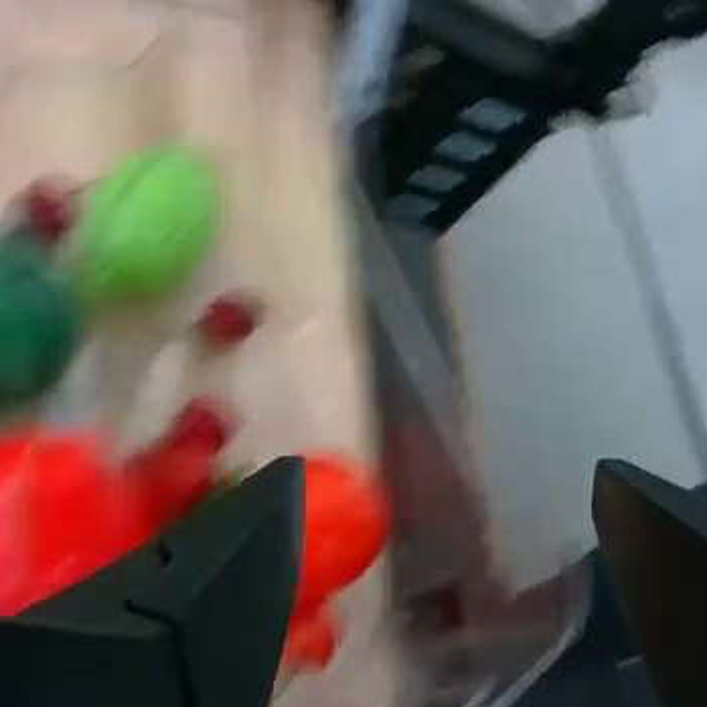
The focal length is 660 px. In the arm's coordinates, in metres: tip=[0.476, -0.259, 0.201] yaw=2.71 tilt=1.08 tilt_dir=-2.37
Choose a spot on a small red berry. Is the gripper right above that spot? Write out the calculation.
Small red berry: pixel (231, 317)
Going straight down, the gripper lands at: (146, 670)
Gap right in the picture ≈ -0.001 m
Gap up in the picture ≈ 0.141 m
Picture right, in the arm's axes = (cos(yaw), sin(yaw)) = (cos(2.71), sin(2.71)) = (-0.908, 0.418)
Picture up, in the arm's axes = (-sin(yaw), cos(yaw)) = (-0.418, -0.908)
Move = gap right * picture right + gap up * picture up = -0.001 * (-0.908, 0.418) + 0.141 * (-0.418, -0.908) = (-0.058, -0.128) m
Goal = tip + move = (0.476, -0.259) + (-0.058, -0.128) = (0.418, -0.387) m
Length of the move = sqrt((-0.058)^2 + (-0.128)^2) = 0.141 m
Lined up (within 0.02 m)? 0.141 >= 0.02, so no
